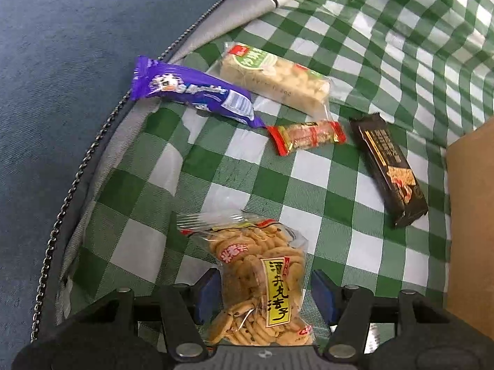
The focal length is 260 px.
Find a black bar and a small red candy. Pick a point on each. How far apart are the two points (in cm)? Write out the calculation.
Black bar: pixel (389, 169), depth: about 22.0 cm
Small red candy: pixel (305, 136), depth: about 21.7 cm
Difference in the image plane: about 8.4 cm
Depth difference = 22.0 - 21.7 = 0.3 cm
Straight-line distance = sqrt(difference in the image plane^2 + depth difference^2) = sqrt(8.4^2 + 0.3^2) = 8.4 cm
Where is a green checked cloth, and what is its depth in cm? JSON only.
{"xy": [344, 195], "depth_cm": 21.9}
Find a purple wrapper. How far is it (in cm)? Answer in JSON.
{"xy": [194, 90], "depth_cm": 17.1}
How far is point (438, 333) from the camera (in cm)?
5.9
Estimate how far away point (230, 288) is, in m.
0.130
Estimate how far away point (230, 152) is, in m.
0.209
